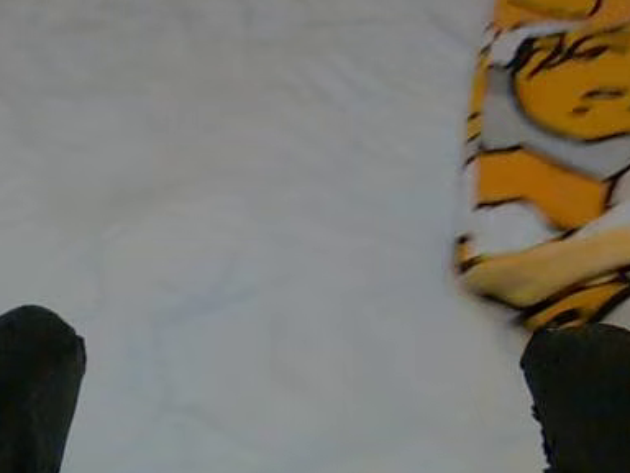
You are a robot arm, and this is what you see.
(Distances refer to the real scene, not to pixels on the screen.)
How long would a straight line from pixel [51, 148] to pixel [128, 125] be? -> Around 6.5 cm
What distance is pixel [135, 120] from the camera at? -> Around 55.2 cm
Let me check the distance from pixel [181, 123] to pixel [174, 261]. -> Around 17.1 cm
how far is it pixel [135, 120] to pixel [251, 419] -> Around 32.1 cm
